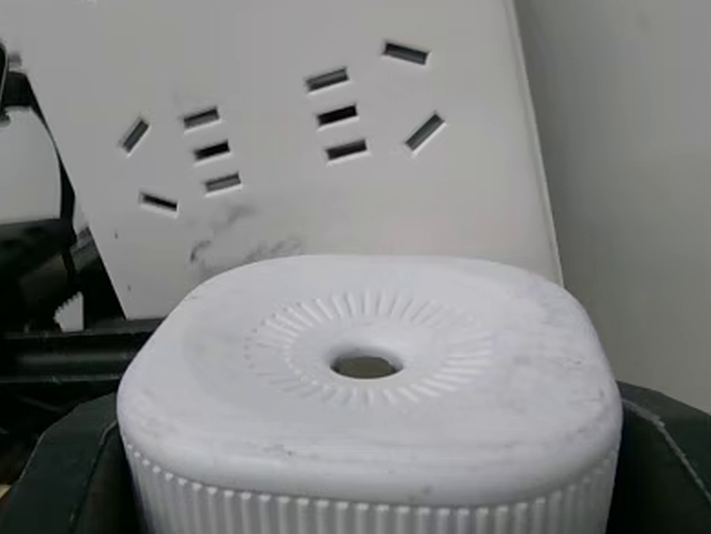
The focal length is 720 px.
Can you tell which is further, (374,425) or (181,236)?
(181,236)

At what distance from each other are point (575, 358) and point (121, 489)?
0.05 m

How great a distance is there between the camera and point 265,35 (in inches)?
4.60

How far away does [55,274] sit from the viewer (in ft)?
0.52

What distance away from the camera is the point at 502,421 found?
71mm

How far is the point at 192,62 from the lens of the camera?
120mm

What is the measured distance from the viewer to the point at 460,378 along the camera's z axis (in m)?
0.08

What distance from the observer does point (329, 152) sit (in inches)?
4.85

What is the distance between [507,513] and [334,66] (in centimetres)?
7.8

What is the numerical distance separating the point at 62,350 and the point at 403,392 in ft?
0.28

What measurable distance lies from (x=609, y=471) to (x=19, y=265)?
126 mm

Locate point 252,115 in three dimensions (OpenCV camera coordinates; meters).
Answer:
(-0.018, -0.025, 0.122)

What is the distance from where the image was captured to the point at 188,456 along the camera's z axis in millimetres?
68

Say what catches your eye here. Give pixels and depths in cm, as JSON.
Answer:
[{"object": "mosquito repellent heater", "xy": [363, 472], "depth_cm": 6.5}]

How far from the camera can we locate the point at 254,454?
67 millimetres

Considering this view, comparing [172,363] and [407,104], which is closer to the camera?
[172,363]

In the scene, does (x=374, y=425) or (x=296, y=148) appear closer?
(x=374, y=425)

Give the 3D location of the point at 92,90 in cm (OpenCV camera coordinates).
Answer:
(-4.7, -3.1, 12.6)
